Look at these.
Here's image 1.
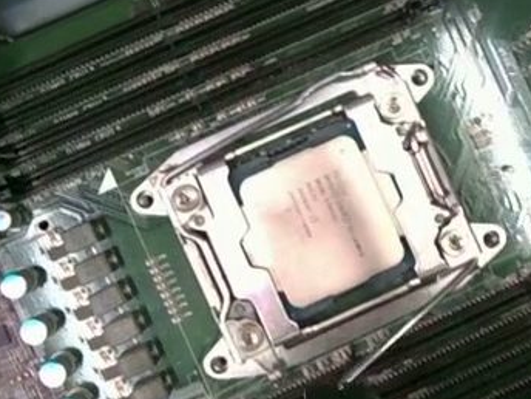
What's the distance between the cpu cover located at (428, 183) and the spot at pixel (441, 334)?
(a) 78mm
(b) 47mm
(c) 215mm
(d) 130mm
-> (b) 47mm
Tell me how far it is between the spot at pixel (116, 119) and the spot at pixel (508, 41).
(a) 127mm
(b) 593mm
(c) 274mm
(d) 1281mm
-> (a) 127mm
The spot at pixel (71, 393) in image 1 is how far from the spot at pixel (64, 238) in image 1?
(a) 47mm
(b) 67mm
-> (a) 47mm
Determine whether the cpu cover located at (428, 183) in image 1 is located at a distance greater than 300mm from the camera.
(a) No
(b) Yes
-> (a) No
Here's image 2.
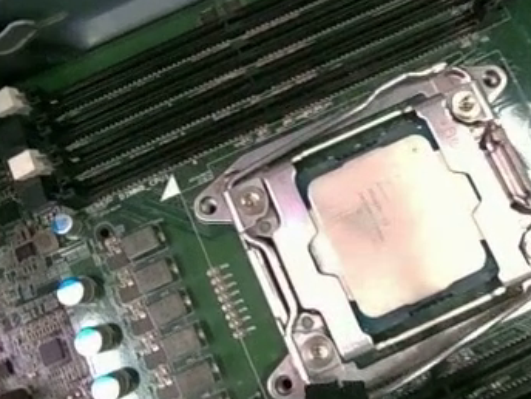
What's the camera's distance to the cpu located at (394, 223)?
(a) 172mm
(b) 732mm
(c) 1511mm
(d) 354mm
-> (a) 172mm
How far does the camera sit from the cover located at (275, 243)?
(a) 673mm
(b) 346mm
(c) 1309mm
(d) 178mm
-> (d) 178mm
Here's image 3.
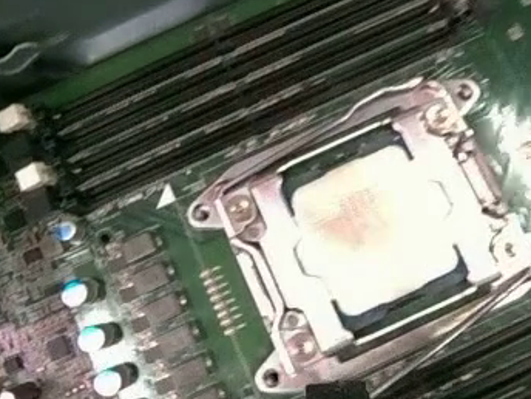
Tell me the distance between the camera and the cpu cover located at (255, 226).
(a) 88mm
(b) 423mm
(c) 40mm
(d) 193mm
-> (d) 193mm
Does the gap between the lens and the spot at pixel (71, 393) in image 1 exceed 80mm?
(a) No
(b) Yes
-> (b) Yes
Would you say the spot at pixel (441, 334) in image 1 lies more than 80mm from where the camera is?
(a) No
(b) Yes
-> (b) Yes
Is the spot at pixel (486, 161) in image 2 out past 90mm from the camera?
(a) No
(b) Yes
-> (b) Yes
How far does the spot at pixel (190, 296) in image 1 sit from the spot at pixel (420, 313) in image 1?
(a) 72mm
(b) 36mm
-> (a) 72mm
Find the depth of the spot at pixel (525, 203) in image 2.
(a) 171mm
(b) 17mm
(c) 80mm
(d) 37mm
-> (a) 171mm
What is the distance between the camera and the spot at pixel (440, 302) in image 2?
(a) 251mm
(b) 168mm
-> (b) 168mm
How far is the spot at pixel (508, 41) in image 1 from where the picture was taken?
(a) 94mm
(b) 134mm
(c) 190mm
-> (c) 190mm
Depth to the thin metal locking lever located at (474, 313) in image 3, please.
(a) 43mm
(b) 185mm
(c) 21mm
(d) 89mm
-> (b) 185mm
